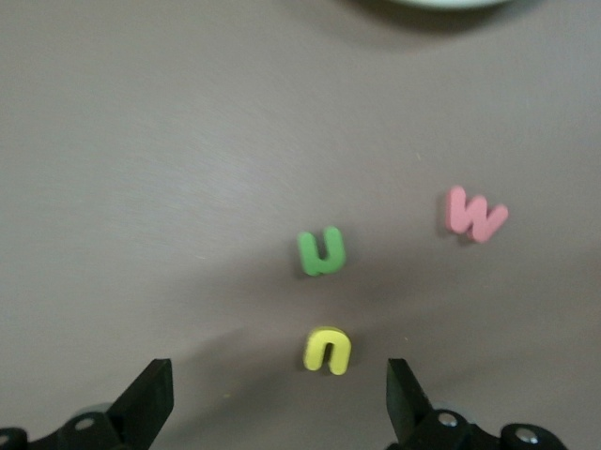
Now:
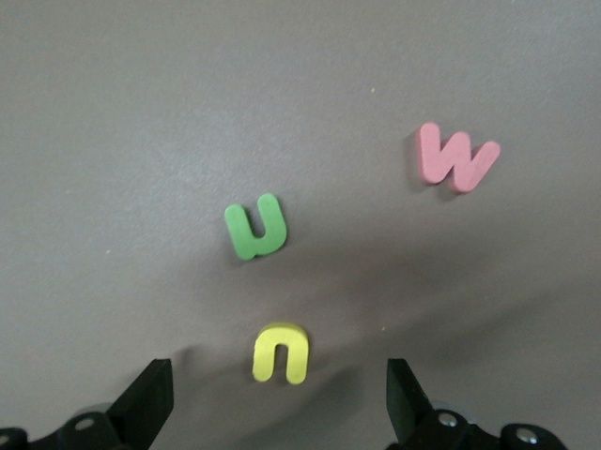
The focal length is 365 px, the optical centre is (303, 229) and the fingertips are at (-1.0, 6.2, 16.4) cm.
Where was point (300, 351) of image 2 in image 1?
[344, 350]
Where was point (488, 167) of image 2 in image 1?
[498, 224]
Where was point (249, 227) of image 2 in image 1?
[315, 250]
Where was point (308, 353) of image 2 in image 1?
[350, 352]
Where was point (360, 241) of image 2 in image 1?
[397, 270]
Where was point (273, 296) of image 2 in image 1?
[329, 306]
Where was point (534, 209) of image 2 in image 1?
[528, 260]
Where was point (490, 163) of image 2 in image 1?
[500, 222]
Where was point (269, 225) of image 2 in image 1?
[332, 251]
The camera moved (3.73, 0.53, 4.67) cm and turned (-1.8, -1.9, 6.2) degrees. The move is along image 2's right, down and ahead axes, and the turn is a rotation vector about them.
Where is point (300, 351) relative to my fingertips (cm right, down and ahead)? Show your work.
Match in image 1: (344, 350)
Lens distortion: small
Corrected for the turn = (344, 350) rotated by (1.8, 1.9, -6.2) degrees = (368, 332)
Parallax in x = 368 - 300 = 68 px
Pixels from centre = 368 - 303 = 65 px
Depth = (focal length * move right - pixels from centre * move ahead) / parallax = (365 * 3.73 - 65 * 4.67) / 68 = (1361.45 - 303.55) / 68 = 1057.9 / 68 = 15.6 cm
Right of the camera = (x - centre x) * depth / focal length = (300 - 303) * 15.6 / 365 = -0.1 cm
Down from the camera = (y - centre y) * depth / focal length = (351 - 229) * 15.6 / 365 = 5.2 cm
From the fingertips = (right, down, depth) - fingertips = (-0.1, 5.2, 15.6) - (-1.0, 6.2, 16.4) = (0.9, -1.0, -0.8) cm
Between the fingers? maybe
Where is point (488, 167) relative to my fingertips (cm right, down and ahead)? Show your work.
Match in image 1: (498, 224)
Lens distortion: small
Corrected for the turn = (498, 224) rotated by (1.8, 1.9, -6.2) degrees = (512, 190)
Parallax in x = 512 - 488 = 24 px
Pixels from centre = 512 - 303 = 209 px
Depth = (focal length * move right - pixels from centre * move ahead) / parallax = (365 * 3.73 - 209 * 4.67) / 24 = (1361.45 - 976.03) / 24 = 385.42 / 24 = 16.1 cm
Right of the camera = (x - centre x) * depth / focal length = (488 - 303) * 16.1 / 365 = 8.2 cm
Down from the camera = (y - centre y) * depth / focal length = (167 - 229) * 16.1 / 365 = -2.7 cm
From the fingertips = (right, down, depth) - fingertips = (8.2, -2.7, 16.1) - (-1.0, 6.2, 16.4) = (9.2, -8.9, -0.3) cm
Between the fingers? no
